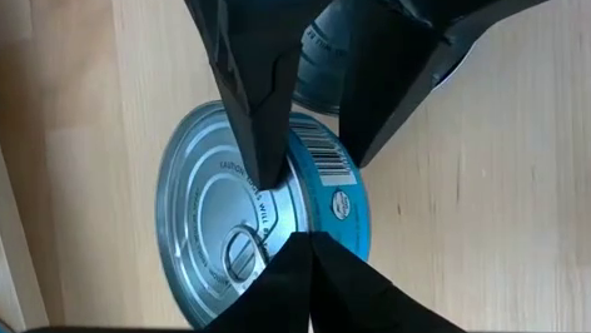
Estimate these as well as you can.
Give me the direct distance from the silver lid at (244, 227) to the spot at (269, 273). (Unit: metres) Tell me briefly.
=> It comes to 0.054 m.
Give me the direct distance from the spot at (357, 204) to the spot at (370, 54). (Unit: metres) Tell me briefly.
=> It comes to 0.047 m.
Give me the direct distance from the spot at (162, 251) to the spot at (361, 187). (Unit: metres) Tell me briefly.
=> It comes to 0.084 m.
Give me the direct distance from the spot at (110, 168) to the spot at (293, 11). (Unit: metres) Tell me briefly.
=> It comes to 0.156 m.
